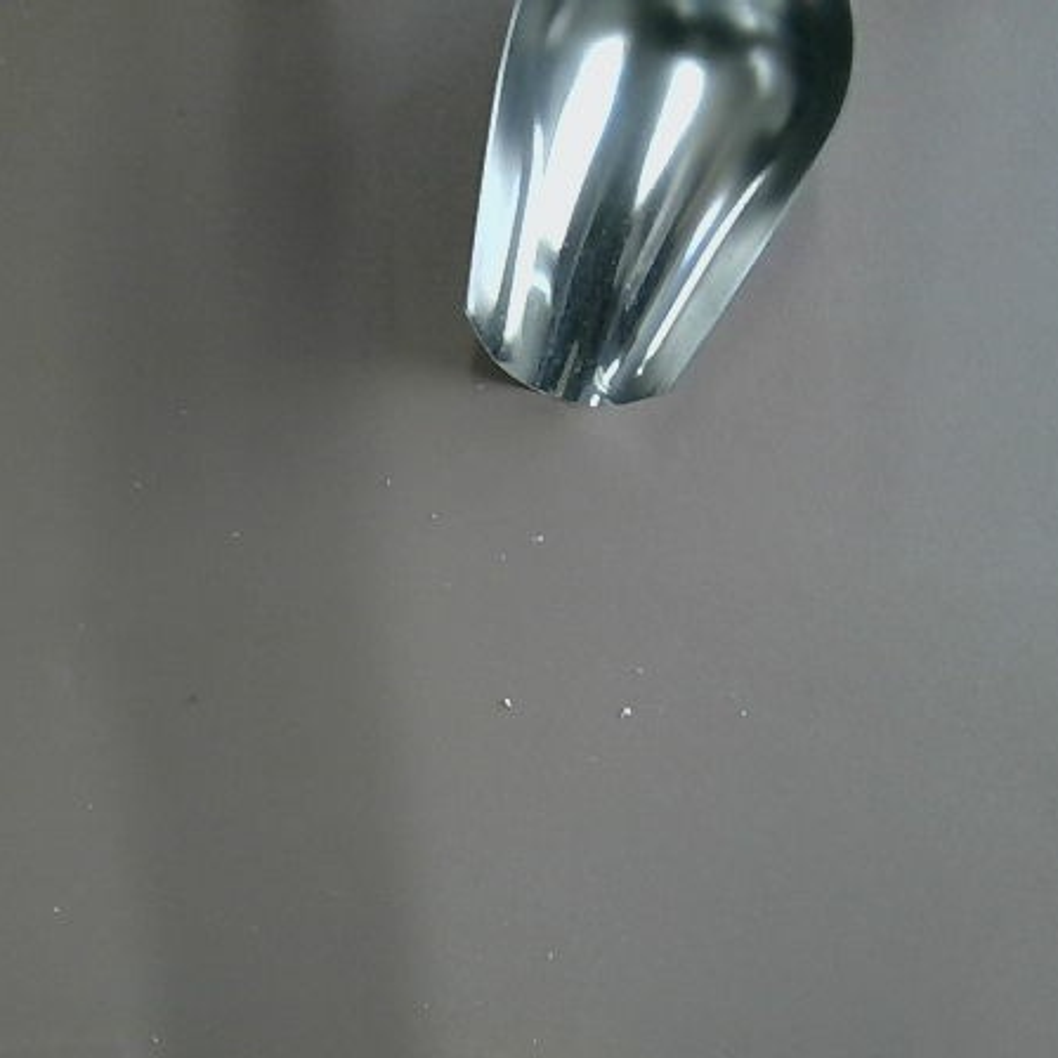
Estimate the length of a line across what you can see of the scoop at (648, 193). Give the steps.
Physical size ≈ 8.8 cm
Endpoints: (485, 172), (783, 211)
Apparent size = √((783 - 485)² + (211 - 172)²) = 301 px
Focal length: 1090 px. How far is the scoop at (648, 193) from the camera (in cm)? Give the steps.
Depth = focal length × physical size / apparent size = 1090 × 8.8 / 301 = 31.9 cm
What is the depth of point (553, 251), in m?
0.33
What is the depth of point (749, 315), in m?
0.35
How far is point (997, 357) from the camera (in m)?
0.34
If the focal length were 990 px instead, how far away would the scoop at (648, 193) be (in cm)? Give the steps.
Depth = focal length × physical size / apparent size = 990 × 8.8 / 301 = 28.9 cm
